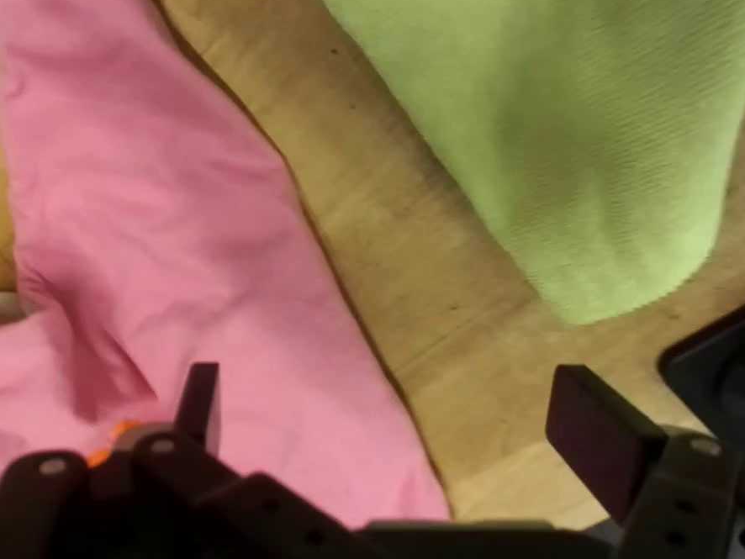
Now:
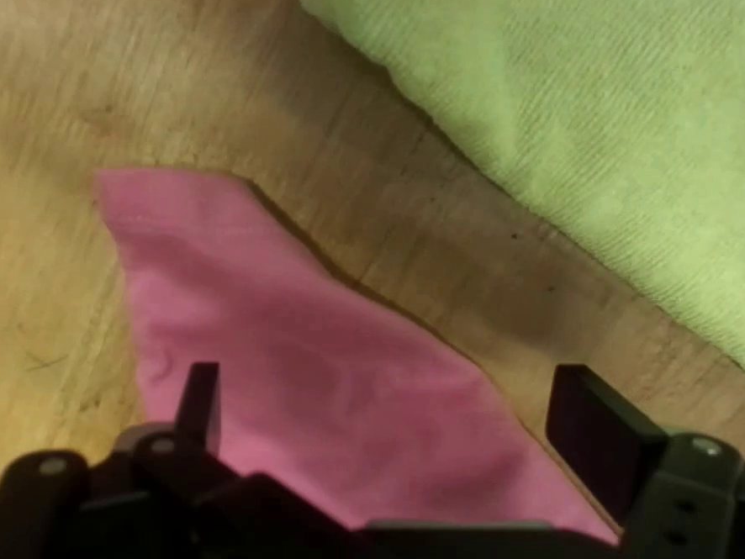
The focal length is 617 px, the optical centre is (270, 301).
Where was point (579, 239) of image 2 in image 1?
[378, 65]
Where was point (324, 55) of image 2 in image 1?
out of view
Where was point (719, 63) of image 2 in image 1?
out of view
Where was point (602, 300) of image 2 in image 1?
[390, 126]
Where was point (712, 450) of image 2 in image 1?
on the gripper
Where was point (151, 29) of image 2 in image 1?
out of view
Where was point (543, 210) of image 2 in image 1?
[353, 29]
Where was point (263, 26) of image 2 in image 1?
out of view
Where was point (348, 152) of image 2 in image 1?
out of view
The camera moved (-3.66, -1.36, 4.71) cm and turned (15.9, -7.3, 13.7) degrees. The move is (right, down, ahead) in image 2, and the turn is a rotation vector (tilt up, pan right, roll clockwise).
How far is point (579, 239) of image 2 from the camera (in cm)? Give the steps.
Match in image 1: (378, 65)
Lens distortion: small
Corrected for the turn = (378, 65) rotated by (-15.9, 7.3, -13.7) degrees = (413, 215)
Parallax in x = 413 - 579 = -166 px
Pixels from centre = 413 - 270 = 143 px
Depth = (focal length · move right - pixels from centre · move ahead) / parallax = (617 · (-3.66) - 143 · 4.71) / (-166) = (-2258.22 - 673.53) / (-166) = -2931.75 / (-166) = 17.7 cm
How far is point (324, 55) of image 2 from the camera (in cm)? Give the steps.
Match in image 1: out of view, so can't triangulate
Depth ≈ 17.4 cm
